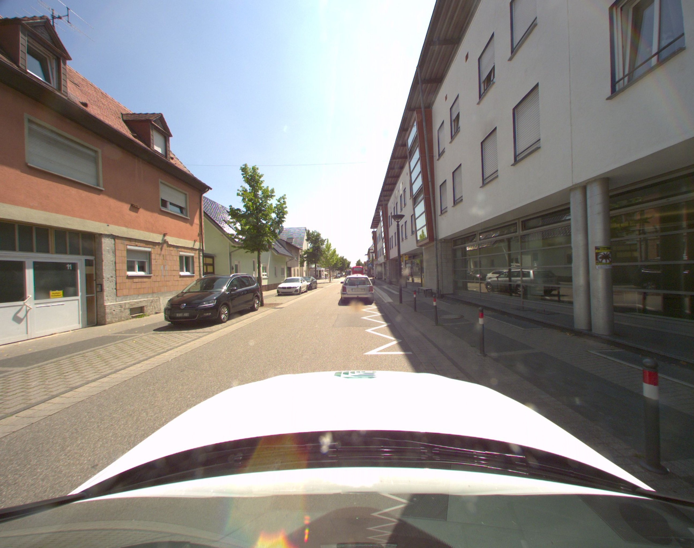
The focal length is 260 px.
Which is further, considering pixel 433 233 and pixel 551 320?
pixel 433 233

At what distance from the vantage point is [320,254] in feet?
105

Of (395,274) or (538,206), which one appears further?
(395,274)

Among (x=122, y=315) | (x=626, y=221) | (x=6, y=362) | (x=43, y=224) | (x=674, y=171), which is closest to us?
(x=674, y=171)

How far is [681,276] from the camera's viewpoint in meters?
5.26

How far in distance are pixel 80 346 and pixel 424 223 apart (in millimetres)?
15839

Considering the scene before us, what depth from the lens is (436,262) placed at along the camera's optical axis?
1348 cm

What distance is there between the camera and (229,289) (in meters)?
9.51

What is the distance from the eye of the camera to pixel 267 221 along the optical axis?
14.2 meters

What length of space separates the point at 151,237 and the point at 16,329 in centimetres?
548

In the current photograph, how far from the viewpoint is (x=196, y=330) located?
7.89 m

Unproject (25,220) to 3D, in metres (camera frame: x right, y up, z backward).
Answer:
(-8.93, 1.41, -7.11)

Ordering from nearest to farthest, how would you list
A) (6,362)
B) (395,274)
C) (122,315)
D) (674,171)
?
(674,171)
(6,362)
(122,315)
(395,274)

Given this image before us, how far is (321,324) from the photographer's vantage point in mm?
7815

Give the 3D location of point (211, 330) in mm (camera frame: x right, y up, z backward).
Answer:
(-4182, -1718, -7737)

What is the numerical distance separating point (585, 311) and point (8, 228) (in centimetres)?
1418

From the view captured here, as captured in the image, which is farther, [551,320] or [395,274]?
[395,274]

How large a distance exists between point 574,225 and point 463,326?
10.8 feet

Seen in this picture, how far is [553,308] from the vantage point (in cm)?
719

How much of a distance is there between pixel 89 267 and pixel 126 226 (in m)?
2.04

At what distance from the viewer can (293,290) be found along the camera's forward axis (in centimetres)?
2042

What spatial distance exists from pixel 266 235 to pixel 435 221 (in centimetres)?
922

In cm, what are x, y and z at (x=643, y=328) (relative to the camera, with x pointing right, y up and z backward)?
(559, -106, -498)
